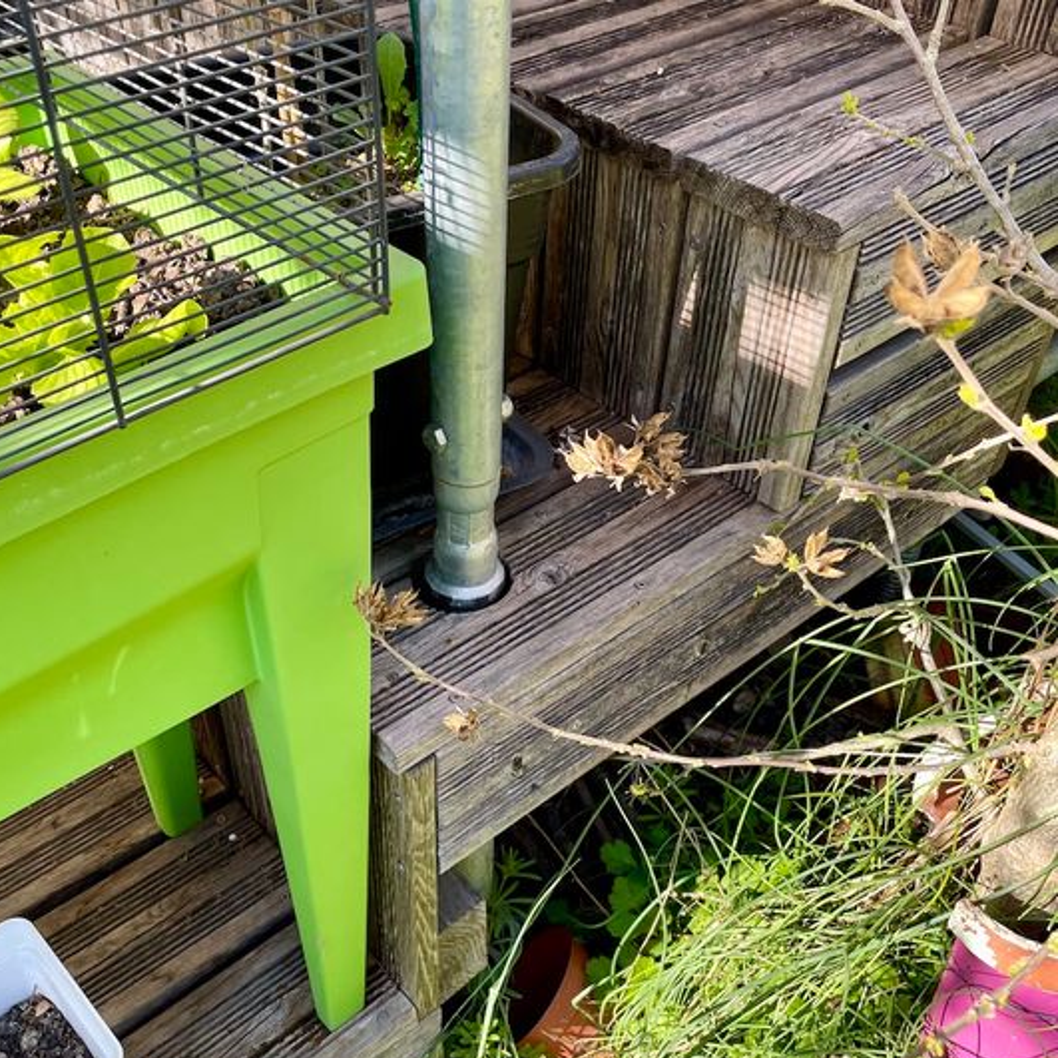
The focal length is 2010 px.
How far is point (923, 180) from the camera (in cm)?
183.8
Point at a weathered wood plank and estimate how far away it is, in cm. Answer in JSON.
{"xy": [644, 672], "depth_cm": 193.7}
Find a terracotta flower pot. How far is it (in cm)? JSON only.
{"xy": [554, 999], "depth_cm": 214.6}
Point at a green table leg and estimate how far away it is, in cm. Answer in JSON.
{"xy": [317, 702], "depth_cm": 164.3}
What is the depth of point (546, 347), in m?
2.112
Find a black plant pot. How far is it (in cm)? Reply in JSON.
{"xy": [413, 375], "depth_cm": 180.4}
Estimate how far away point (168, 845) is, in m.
2.066
